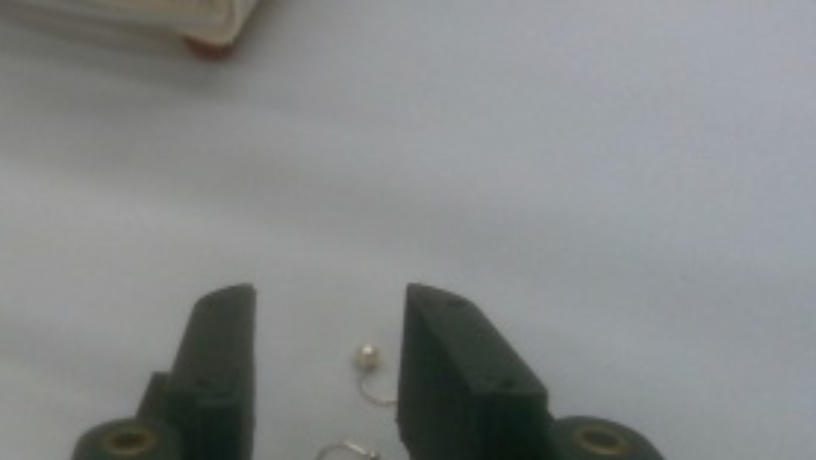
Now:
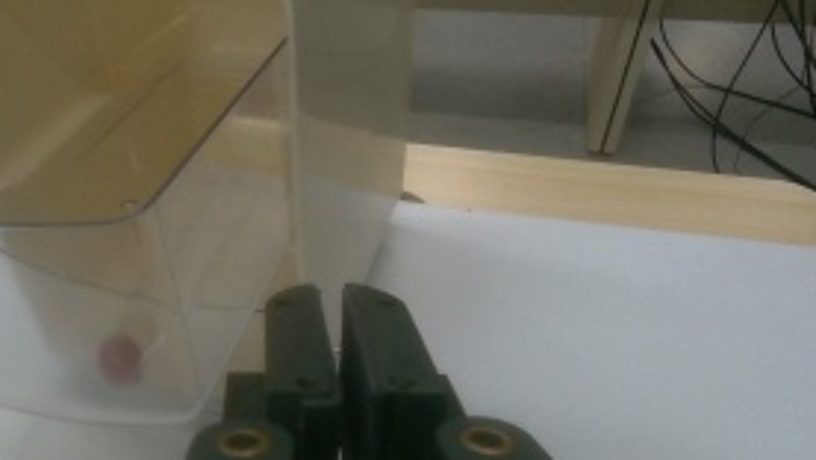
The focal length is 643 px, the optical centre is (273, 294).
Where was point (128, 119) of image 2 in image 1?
out of view
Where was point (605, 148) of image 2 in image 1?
out of view
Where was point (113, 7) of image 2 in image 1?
out of view
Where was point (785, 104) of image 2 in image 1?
out of view
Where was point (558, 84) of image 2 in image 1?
out of view
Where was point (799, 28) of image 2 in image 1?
out of view
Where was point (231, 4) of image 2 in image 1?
out of view
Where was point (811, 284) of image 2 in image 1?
out of view
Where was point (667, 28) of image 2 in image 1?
out of view
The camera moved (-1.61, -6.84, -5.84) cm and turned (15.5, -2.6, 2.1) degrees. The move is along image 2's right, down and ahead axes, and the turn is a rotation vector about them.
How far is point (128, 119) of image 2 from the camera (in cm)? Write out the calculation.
In image 1: out of view, so can't triangulate
Depth by eye: about 29.3 cm
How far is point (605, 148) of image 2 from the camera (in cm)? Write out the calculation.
In image 1: out of view, so can't triangulate
Depth by eye: about 150.7 cm
